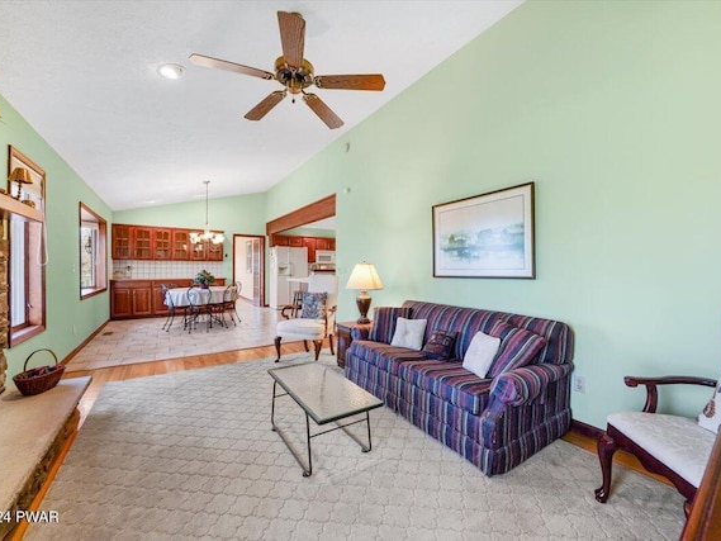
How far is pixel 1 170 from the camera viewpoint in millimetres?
2721

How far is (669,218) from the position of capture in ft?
6.66

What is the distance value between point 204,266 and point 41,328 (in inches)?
220

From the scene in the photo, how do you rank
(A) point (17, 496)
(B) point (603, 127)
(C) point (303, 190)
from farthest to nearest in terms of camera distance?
(C) point (303, 190)
(B) point (603, 127)
(A) point (17, 496)

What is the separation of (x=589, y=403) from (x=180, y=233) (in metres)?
8.99

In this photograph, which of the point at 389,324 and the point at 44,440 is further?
the point at 389,324

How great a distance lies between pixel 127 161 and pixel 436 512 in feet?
17.5

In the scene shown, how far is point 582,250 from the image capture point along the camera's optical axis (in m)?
2.45

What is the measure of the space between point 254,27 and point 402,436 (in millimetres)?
3245

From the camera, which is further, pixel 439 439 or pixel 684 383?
pixel 439 439

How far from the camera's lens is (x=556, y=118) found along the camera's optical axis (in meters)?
2.59

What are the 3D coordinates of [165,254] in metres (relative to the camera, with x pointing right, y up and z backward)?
(-4.83, 0.41, -8.49)

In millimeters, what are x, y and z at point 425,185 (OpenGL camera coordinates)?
(746, 974, -3850)

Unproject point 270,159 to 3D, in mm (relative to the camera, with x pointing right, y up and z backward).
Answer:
(-1576, 1960, -5968)

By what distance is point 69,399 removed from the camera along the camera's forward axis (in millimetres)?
2520

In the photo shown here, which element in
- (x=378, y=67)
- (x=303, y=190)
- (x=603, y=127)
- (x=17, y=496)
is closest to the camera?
(x=17, y=496)

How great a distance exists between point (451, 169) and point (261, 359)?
341cm

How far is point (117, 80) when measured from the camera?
108 inches

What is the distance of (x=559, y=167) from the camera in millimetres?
2577

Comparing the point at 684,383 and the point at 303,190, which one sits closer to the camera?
the point at 684,383

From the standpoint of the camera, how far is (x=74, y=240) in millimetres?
4795

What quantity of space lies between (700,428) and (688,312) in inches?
27.1

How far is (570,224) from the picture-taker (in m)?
2.52
